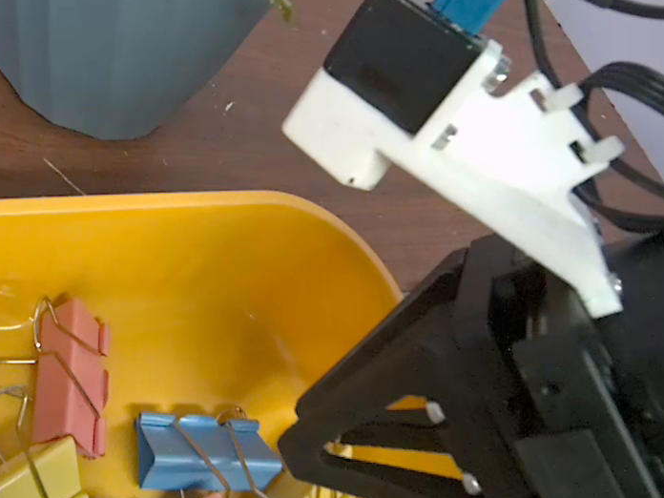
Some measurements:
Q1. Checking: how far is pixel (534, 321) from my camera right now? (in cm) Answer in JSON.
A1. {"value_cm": 18.5}

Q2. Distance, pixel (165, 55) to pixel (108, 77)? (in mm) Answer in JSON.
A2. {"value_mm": 28}

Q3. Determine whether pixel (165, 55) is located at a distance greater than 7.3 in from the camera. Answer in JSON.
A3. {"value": true}

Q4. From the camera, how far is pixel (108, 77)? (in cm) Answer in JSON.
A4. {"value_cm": 25.3}

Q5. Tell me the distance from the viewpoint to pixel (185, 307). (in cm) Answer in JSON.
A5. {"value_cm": 28.4}

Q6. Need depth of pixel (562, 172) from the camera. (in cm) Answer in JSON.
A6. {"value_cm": 17.8}

